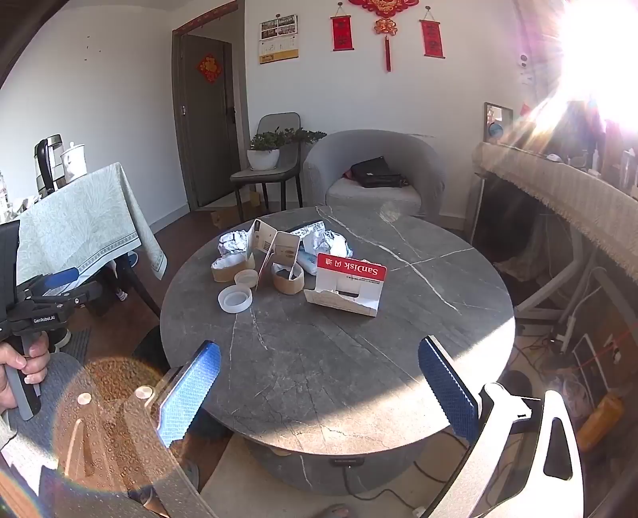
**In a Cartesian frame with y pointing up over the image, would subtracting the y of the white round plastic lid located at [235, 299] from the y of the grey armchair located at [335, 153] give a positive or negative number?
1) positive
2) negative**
1

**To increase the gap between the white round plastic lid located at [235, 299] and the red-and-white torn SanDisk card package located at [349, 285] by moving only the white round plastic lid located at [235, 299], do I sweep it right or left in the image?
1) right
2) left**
2

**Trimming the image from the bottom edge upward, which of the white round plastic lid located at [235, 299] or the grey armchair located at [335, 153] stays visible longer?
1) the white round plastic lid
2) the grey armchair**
2

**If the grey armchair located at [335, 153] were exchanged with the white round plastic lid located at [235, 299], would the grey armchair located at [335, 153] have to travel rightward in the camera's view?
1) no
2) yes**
1

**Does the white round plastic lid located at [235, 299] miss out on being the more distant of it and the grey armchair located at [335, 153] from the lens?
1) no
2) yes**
2

